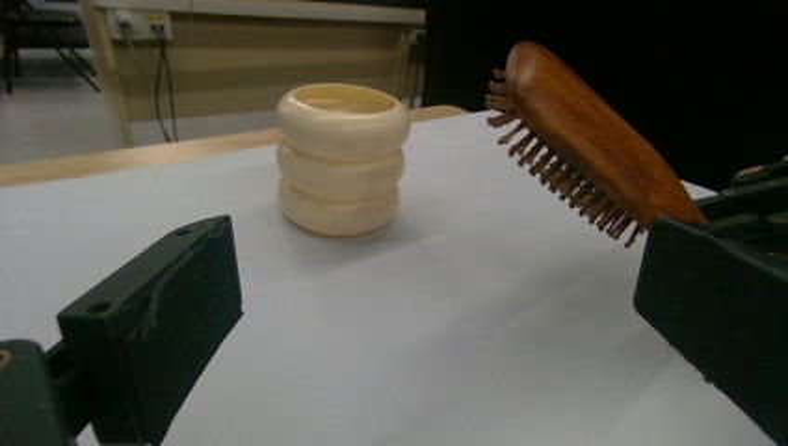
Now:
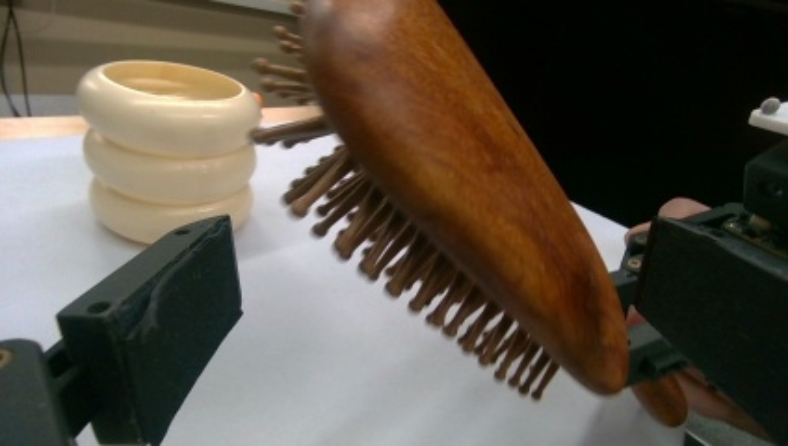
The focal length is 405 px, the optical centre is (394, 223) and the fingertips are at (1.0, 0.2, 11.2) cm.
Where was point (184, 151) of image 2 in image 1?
[356, 156]
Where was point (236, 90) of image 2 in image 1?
[389, 102]
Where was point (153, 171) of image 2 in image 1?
[331, 174]
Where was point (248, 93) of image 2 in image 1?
[400, 105]
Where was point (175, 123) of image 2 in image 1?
[349, 133]
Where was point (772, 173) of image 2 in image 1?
out of view
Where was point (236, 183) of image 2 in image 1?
[391, 182]
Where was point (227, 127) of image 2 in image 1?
[389, 134]
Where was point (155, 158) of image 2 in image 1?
[332, 163]
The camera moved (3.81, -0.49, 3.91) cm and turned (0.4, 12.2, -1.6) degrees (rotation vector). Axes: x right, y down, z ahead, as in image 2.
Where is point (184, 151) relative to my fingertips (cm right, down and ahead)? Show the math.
Match in image 1: (356, 156)
Lens distortion: small
Corrected for the turn = (356, 156) rotated by (-0.4, -12.2, 1.6) degrees = (268, 154)
Parallax in x = 268 - 184 = 84 px
Pixels from centre = 268 - 394 = -126 px
Depth = (focal length * move right - pixels from centre * move ahead) / parallax = (405 * 3.81 - (-126) * 3.91) / 84 = (1543.05 - (-492.66)) / 84 = 2035.71 / 84 = 24.2 cm
Right of the camera = (x - centre x) * depth / focal length = (184 - 394) * 24.2 / 405 = -12.5 cm
Down from the camera = (y - centre y) * depth / focal length = (151 - 223) * 24.2 / 405 = -4.3 cm
Offset = (right, down, depth) - fingertips = (-12.5, -4.3, 24.2) - (1.0, 0.2, 11.2) = (-13.5, -4.5, 13.0) cm
Would closing now pinch that exact spot? no
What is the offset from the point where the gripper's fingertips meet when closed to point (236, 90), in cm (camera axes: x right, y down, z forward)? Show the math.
Match in image 1: (389, 102)
Lens distortion: small
Corrected for the turn = (389, 102) rotated by (-0.4, -12.2, 1.6) degrees = (305, 101)
Parallax in x = 305 - 236 = 69 px
Pixels from centre = 305 - 394 = -89 px
Depth = (focal length * move right - pixels from centre * move ahead) / parallax = (405 * 3.81 - (-89) * 3.91) / 69 = (1543.05 - (-347.99)) / 69 = 1891.04 / 69 = 27.4 cm
Right of the camera = (x - centre x) * depth / focal length = (236 - 394) * 27.4 / 405 = -10.7 cm
Down from the camera = (y - centre y) * depth / focal length = (90 - 223) * 27.4 / 405 = -9.0 cm
Offset = (right, down, depth) - fingertips = (-10.7, -9.0, 27.4) - (1.0, 0.2, 11.2) = (-11.7, -9.2, 16.2) cm
Would closing now pinch that exact spot? no
